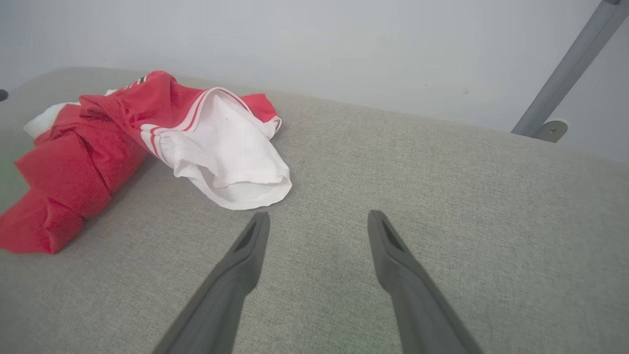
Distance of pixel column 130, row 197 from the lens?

The estimated depth of pixel column 130, row 197 from the camera is 9.6in.

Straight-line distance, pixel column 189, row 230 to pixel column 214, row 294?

Taking depth into account, pixel column 189, row 230 and pixel column 214, row 294 are 6.7in apart.

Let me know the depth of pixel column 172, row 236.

In camera coordinates, pixel column 172, row 236 has a depth of 8.5in.

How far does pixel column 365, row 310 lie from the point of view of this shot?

Looking through the camera, pixel column 365, row 310 is about 6.6in away.

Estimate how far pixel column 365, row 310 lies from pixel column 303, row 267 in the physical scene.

As the crow flies, pixel column 303, row 267 to pixel column 365, row 310 is 2.1in.

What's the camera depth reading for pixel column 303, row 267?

From where the picture was taken, pixel column 303, row 267 is about 7.4in away.

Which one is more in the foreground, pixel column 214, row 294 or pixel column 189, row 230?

From the camera's viewpoint, the closer of pixel column 214, row 294 and pixel column 189, row 230 is pixel column 214, row 294.

